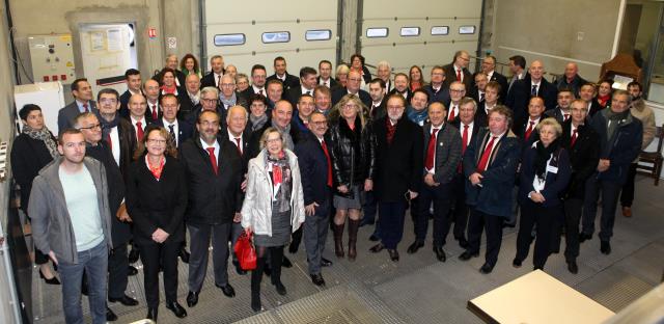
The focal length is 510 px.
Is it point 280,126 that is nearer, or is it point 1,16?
point 280,126

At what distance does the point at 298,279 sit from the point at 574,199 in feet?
9.92

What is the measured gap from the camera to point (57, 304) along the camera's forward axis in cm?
468

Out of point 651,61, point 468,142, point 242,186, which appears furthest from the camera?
point 651,61

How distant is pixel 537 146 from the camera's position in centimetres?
504

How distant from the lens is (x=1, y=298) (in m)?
3.08

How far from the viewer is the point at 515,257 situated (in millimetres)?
5867

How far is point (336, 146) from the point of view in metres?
5.00

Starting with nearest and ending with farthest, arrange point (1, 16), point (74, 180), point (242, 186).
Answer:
1. point (74, 180)
2. point (242, 186)
3. point (1, 16)

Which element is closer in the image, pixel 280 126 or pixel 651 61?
pixel 280 126

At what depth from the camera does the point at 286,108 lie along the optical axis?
193 inches

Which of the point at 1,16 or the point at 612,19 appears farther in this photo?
the point at 612,19

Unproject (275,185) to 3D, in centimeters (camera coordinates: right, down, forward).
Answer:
(-49, 20, 434)

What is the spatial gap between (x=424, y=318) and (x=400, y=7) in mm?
8385

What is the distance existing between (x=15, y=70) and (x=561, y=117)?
785 centimetres

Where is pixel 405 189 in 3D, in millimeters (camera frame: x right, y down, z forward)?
(761, 286, 5270)

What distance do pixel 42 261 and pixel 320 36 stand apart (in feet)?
23.8

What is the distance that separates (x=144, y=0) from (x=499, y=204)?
661cm

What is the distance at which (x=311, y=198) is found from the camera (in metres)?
4.87

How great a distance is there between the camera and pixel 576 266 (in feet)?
18.6

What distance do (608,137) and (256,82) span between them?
4425 mm

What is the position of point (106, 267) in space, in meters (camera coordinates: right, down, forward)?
(-1.78, 0.83, 4.00)

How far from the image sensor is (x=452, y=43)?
12547 millimetres
